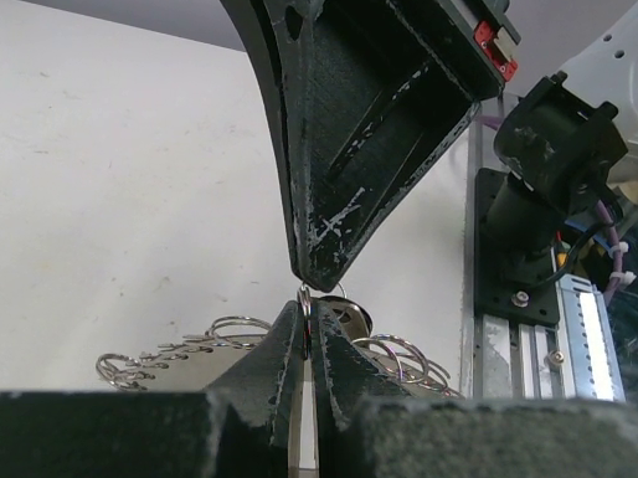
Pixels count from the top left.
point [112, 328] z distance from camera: 34.4 centimetres
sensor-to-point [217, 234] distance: 42.3 centimetres
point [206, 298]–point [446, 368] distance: 18.9 centimetres
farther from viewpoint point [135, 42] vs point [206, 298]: point [135, 42]
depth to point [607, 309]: 42.8 centimetres
